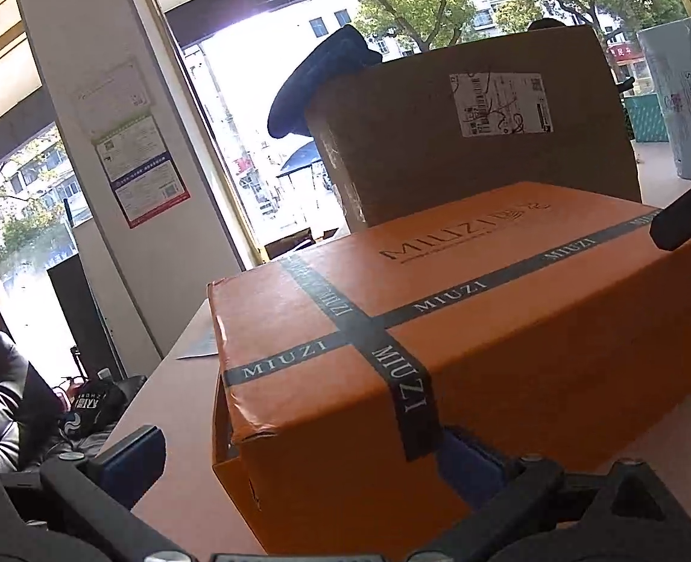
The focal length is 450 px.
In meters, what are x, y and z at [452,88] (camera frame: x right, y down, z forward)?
(0.129, -0.226, 0.488)

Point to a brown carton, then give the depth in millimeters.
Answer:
(472, 129), 500 millimeters

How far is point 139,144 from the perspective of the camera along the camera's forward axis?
1612 millimetres

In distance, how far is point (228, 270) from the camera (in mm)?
1793

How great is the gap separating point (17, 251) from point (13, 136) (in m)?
1.136

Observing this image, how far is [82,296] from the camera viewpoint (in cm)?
208.5

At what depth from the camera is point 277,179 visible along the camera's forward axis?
3.727m

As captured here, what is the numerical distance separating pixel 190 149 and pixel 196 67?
217.6 cm

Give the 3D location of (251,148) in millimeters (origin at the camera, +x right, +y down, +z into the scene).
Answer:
(-760, -1120, 3615)

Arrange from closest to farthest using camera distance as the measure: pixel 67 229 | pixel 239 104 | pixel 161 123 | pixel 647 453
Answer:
1. pixel 647 453
2. pixel 161 123
3. pixel 67 229
4. pixel 239 104

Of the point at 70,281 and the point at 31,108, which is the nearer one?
the point at 70,281

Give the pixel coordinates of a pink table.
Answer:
(689, 473)

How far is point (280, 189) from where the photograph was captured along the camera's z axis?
3.750 metres

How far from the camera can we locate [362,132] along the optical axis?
1.572 ft

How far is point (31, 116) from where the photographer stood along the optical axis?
8.320 ft

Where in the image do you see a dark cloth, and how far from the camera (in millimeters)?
[321,75], 466 millimeters

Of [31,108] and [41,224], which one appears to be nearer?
[41,224]

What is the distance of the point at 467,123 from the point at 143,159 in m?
1.501

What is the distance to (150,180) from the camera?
1.656m

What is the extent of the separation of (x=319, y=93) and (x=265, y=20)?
3536 millimetres

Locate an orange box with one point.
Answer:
(508, 352)
